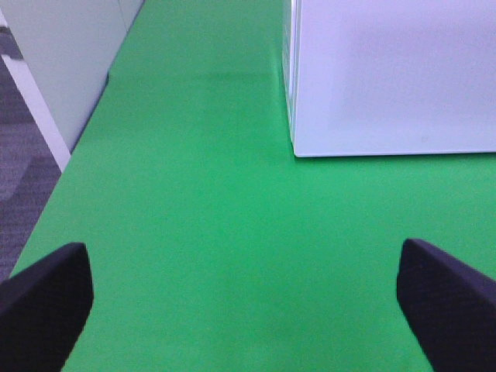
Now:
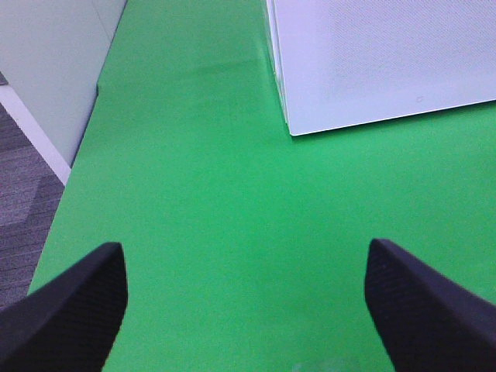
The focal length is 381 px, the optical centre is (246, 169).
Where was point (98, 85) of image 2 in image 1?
[108, 74]
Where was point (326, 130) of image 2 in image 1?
[330, 156]
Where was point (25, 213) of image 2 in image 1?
[10, 192]
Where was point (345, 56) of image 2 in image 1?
[360, 87]
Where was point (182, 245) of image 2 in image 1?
[172, 249]
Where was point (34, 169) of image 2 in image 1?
[27, 148]
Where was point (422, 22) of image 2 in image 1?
[440, 65]
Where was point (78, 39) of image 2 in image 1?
[95, 26]
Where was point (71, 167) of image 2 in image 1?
[71, 152]
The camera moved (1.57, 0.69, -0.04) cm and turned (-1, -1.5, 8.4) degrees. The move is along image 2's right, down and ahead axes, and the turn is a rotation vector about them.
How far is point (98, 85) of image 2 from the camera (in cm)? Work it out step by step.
Match in image 1: (108, 74)
Lens distortion: small
Corrected for the turn = (108, 74) rotated by (1, 1.5, -8.4) degrees = (106, 88)
Parallax in x = 106 − 98 = 8 px, too small to triangulate
Estimated depth ≈ 81.7 cm
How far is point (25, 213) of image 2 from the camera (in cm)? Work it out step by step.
Match in image 1: (10, 192)
Lens distortion: small
Corrected for the turn = (10, 192) rotated by (1, 1.5, -8.4) degrees = (29, 218)
Parallax in y = 218 − 213 = 5 px, too small to triangulate
Estimated depth ≈ 177.9 cm
